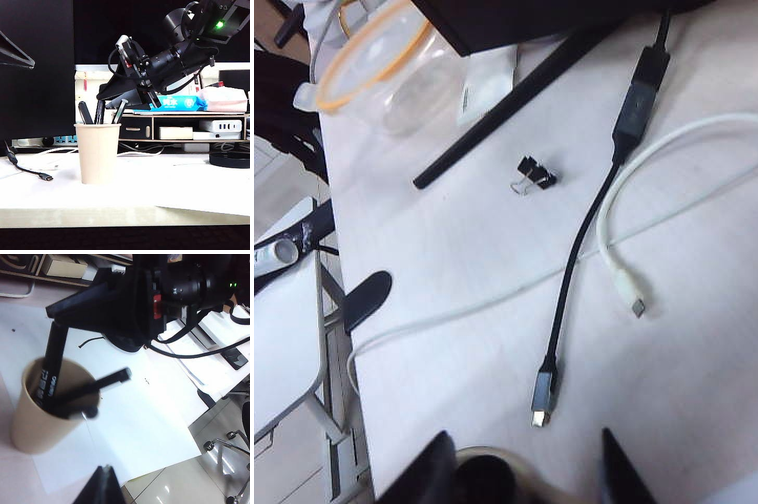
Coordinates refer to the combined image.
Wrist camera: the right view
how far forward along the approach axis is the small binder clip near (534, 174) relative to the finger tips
Looks like 25.7 cm.
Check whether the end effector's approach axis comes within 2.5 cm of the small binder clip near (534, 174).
No.
